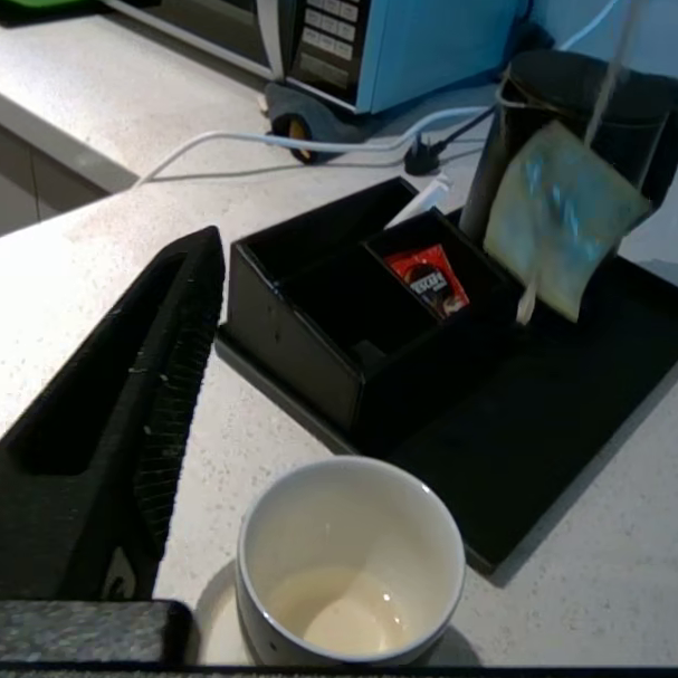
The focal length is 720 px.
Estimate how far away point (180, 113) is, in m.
0.734
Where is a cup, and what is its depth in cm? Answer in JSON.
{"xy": [349, 561], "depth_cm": 31.3}
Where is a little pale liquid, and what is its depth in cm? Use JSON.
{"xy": [337, 609], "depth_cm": 30.7}
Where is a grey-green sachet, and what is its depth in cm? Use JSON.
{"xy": [561, 215], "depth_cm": 46.4}
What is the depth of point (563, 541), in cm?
41.4
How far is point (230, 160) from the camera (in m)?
0.675
